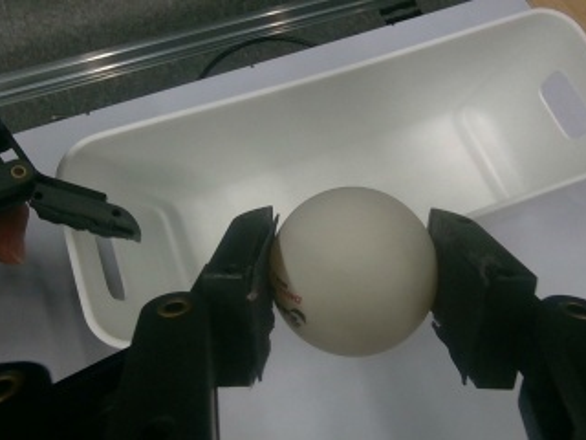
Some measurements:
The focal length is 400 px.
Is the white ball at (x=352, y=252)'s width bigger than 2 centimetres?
Yes
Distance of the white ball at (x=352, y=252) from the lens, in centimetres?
It's about 8.3 centimetres away.
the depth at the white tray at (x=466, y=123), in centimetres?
The depth is 30.2 centimetres.
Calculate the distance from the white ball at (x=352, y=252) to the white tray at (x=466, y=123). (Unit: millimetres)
Somewhere around 258 millimetres.
